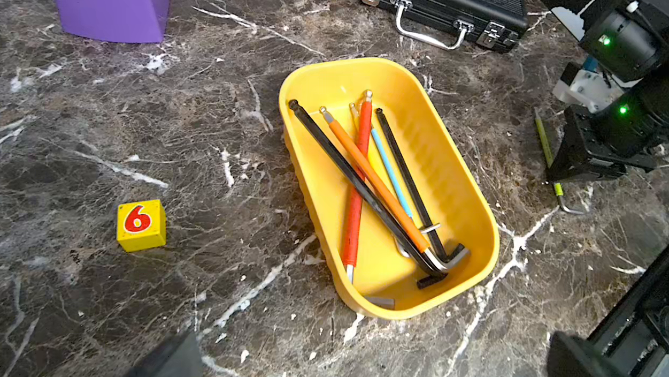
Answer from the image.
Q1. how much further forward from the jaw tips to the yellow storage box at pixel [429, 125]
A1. 289 millimeters

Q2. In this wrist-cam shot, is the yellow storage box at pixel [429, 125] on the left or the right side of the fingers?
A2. right

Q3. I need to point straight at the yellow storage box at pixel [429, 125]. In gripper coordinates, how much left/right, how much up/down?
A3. 53 millimeters right, then 65 millimeters down

